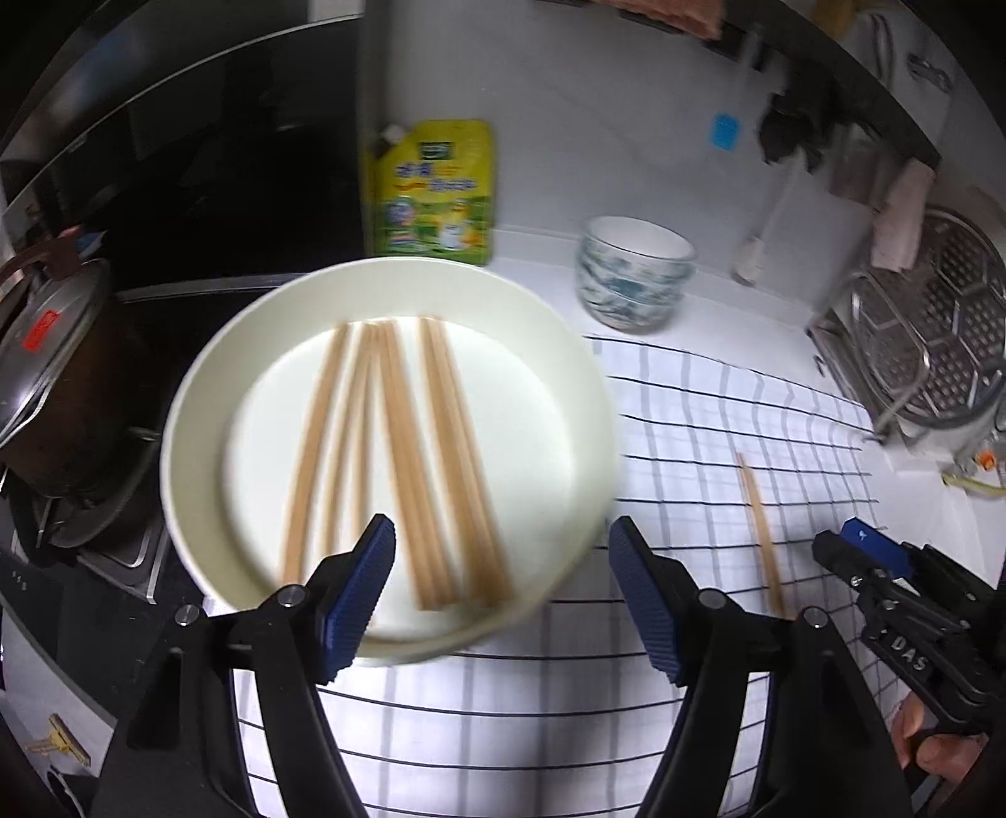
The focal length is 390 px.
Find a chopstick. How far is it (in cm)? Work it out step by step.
Position in the image: (459, 452)
Edges: (442, 465), (478, 456)
Apparent span = √((478 - 442)² + (465 - 456)²) = 37 px
True span ≈ 2.6 cm
Depth = focal length · true span / apparent span = 390 · 2.6 / 37 = 27.4 cm
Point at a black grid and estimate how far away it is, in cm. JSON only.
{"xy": [553, 717], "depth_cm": 18.7}
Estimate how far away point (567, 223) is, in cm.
41.7
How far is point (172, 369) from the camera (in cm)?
24.0
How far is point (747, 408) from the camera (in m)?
0.351
